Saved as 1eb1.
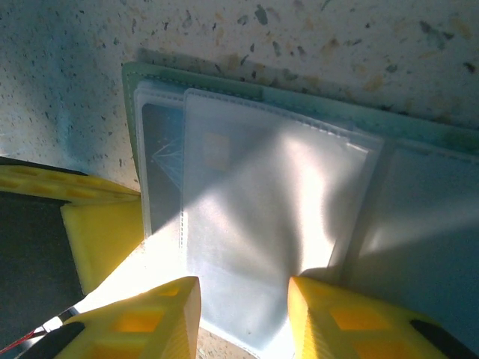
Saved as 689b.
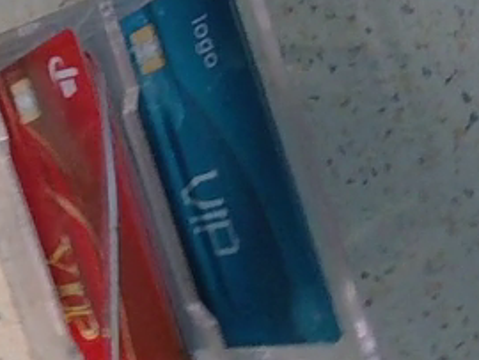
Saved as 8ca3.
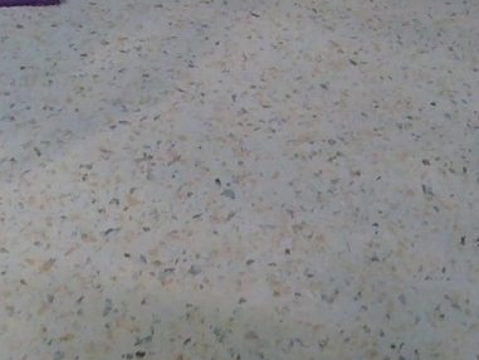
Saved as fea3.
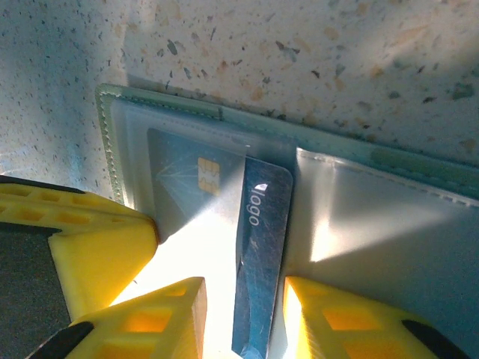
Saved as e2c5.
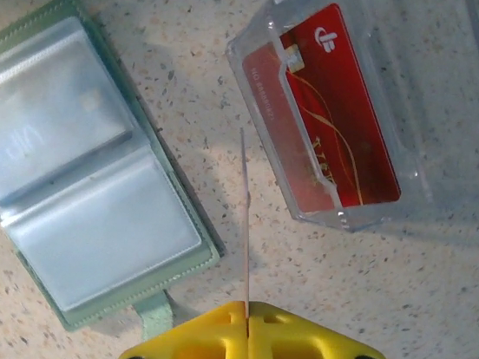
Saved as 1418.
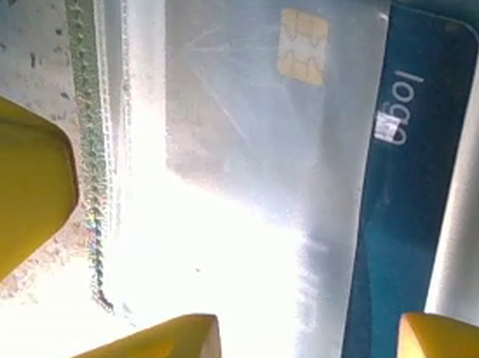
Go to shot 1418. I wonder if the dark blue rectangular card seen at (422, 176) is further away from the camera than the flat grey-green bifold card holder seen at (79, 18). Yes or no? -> No
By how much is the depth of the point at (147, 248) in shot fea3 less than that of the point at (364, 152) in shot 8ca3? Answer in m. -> 0.101
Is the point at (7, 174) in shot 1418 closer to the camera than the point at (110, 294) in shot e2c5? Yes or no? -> Yes
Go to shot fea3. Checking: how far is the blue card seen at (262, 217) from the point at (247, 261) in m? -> 0.019
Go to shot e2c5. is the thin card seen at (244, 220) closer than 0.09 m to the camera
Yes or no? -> No
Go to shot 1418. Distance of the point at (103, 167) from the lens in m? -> 0.162
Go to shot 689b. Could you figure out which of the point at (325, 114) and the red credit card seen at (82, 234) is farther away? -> point at (325, 114)
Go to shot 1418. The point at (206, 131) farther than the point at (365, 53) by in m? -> 0.028
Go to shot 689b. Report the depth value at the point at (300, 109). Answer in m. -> 0.219
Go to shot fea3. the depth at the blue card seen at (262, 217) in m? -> 0.085
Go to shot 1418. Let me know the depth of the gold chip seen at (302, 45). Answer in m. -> 0.101
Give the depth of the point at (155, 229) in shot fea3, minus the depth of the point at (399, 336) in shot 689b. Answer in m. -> -0.105
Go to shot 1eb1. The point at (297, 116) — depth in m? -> 0.071
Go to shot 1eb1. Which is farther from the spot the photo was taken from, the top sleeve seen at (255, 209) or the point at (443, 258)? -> top sleeve seen at (255, 209)
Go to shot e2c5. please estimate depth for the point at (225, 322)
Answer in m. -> 0.077
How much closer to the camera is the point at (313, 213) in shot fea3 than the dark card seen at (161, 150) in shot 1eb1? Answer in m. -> 0.024
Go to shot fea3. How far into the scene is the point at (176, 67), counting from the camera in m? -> 0.093
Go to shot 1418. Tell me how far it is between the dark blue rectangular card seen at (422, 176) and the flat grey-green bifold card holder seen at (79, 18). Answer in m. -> 0.084
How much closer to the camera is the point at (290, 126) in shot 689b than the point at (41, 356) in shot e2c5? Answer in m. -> 0.051
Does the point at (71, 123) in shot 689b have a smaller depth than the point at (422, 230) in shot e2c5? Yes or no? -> Yes
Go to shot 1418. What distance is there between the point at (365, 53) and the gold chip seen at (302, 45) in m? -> 0.011
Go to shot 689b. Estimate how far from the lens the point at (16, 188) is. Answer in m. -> 0.199
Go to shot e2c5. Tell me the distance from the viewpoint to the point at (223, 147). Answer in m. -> 0.189
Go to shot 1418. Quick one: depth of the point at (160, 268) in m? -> 0.150
